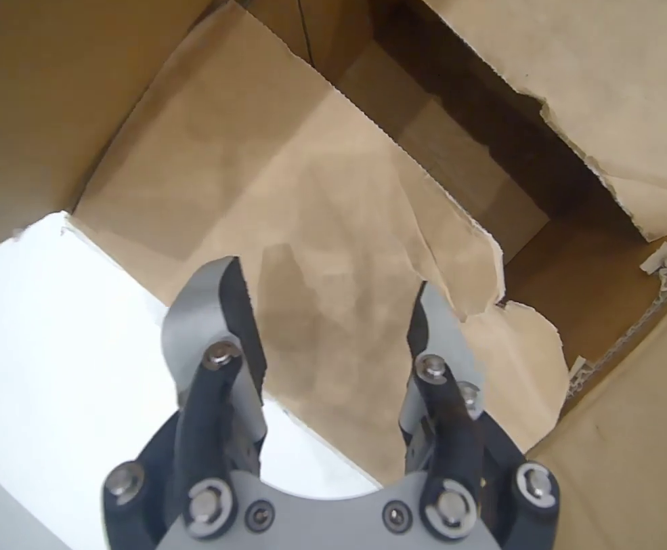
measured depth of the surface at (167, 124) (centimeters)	13.7
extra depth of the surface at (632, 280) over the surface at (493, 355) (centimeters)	3.2
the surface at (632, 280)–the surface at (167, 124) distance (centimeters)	24.1
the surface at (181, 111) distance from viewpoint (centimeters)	13.7
